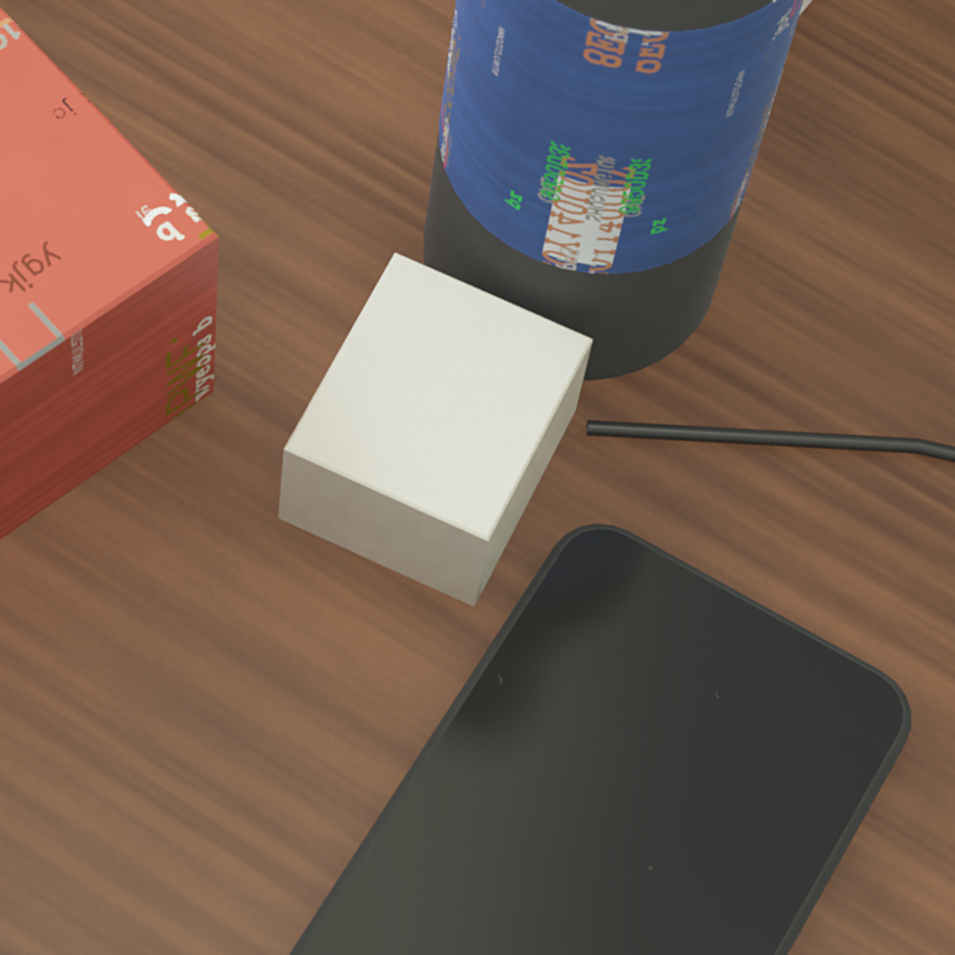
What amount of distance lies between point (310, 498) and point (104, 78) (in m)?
0.112

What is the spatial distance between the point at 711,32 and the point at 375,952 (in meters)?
0.169

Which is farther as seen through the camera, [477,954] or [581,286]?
[581,286]

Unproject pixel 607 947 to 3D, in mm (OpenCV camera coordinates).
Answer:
(23, 83, 554)

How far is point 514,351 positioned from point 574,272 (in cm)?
1.9

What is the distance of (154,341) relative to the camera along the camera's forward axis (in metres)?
0.572

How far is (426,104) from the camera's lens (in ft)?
2.118

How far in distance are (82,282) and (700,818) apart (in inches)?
5.77

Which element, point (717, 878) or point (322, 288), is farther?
point (322, 288)

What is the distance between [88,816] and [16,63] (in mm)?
137

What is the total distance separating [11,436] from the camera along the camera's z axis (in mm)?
560

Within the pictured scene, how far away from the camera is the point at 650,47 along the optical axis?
52.0 cm

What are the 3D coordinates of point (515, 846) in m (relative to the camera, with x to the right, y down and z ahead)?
(0.007, 0.066, 0.561)

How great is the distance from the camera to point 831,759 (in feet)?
1.886

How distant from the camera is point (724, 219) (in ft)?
1.925

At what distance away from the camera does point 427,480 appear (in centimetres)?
57.2

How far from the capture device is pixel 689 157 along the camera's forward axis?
55.3 centimetres

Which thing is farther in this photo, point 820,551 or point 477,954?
point 820,551

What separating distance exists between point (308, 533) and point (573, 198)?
0.280 feet

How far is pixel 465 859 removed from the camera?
0.559m

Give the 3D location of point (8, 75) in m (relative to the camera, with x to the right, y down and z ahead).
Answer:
(-0.085, -0.073, 0.570)
